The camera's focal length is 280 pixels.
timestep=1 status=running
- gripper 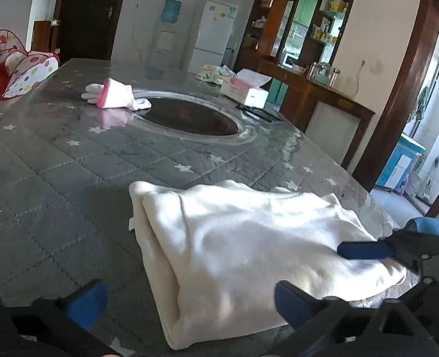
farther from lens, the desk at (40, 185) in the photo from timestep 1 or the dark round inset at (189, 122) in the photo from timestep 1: dark round inset
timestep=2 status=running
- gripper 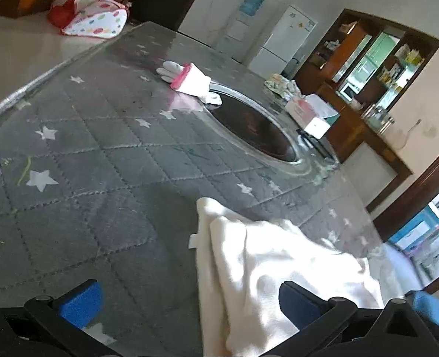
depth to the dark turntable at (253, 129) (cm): 54.5
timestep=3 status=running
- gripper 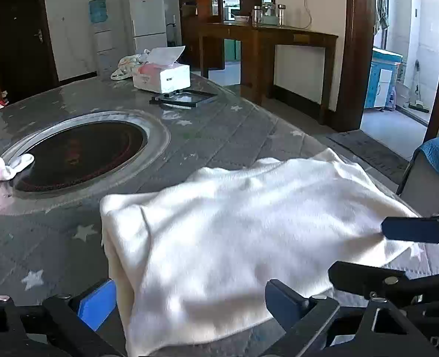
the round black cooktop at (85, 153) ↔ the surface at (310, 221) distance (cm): 33.0
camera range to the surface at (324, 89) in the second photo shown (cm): 223.2
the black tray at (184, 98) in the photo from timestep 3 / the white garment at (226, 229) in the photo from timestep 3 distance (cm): 40.4
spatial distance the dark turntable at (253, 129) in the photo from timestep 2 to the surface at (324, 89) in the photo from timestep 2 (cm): 201.9
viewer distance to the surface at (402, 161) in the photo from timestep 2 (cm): 187.8
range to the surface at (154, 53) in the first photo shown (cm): 400.9
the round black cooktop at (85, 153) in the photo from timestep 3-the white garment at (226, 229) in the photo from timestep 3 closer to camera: white garment
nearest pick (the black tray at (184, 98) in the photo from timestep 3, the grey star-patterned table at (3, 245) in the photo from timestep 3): grey star-patterned table
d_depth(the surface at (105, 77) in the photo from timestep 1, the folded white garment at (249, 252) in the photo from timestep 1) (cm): 47.0
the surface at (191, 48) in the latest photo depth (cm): 387.9
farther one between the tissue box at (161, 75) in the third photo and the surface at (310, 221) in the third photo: tissue box at (161, 75) in the third photo
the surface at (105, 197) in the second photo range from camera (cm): 21.6
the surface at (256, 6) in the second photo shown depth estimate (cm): 368.3
